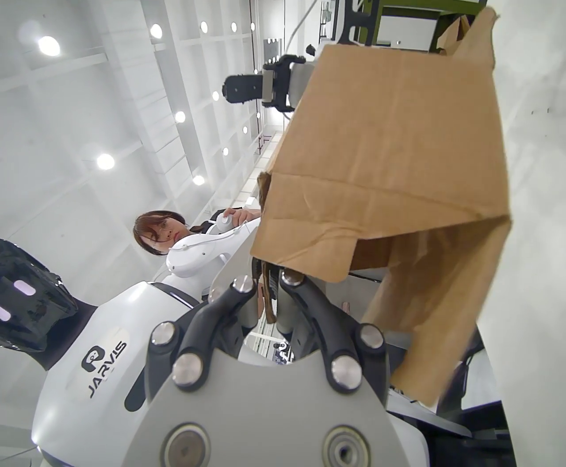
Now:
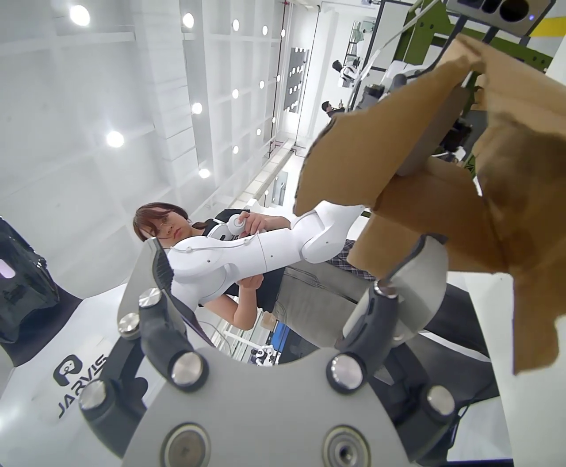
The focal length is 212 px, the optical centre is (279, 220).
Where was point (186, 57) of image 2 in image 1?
[160, 68]
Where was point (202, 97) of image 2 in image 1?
[183, 105]
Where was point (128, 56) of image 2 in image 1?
[103, 77]
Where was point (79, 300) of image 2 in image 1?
[95, 307]
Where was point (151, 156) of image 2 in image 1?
[143, 172]
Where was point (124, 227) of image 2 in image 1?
[130, 245]
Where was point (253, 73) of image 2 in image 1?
[230, 72]
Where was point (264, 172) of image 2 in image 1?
[257, 169]
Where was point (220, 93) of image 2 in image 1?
[200, 98]
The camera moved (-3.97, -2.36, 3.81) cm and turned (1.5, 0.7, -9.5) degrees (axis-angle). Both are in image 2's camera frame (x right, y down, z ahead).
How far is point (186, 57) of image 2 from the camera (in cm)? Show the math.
Same point in image 1: (160, 68)
Lens distortion: too large to triangulate
Depth ~ 391.6 cm
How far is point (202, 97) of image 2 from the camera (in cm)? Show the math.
Same point in image 1: (183, 105)
Lens distortion: small
With the camera's turn undone = (183, 105) rotated by (-1.5, -0.7, 9.5) degrees = (201, 97)
Parallax in x = 201 - 202 = -1 px, too small to triangulate
Depth ~ 417.1 cm
